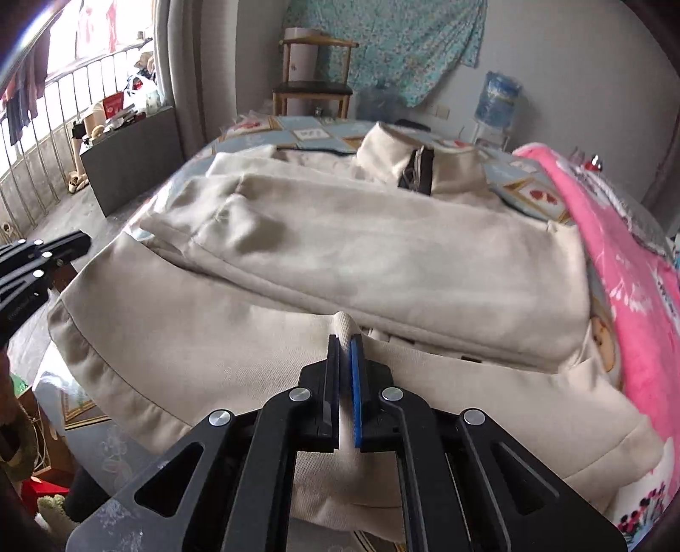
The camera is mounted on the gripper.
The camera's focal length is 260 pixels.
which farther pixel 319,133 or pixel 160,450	pixel 319,133
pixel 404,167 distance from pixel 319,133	8.2 inches
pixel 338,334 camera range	5.0 inches
